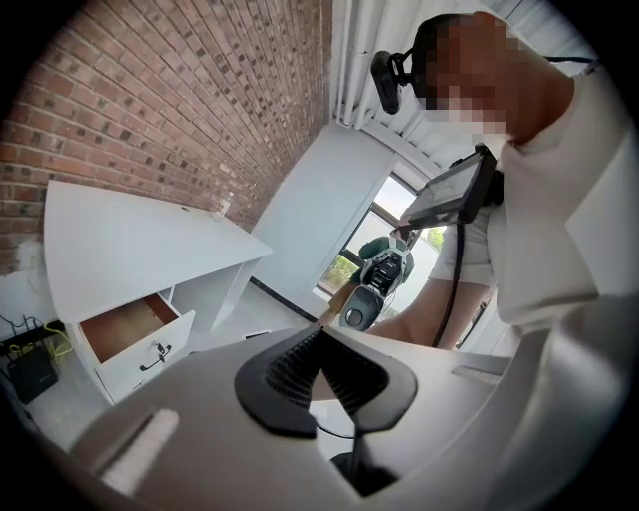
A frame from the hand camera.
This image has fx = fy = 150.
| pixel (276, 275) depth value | 2.1 metres |
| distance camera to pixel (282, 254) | 2.1 metres |
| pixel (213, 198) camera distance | 1.0 metres |
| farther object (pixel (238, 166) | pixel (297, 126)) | pixel (297, 126) |
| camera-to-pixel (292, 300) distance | 2.1 metres |
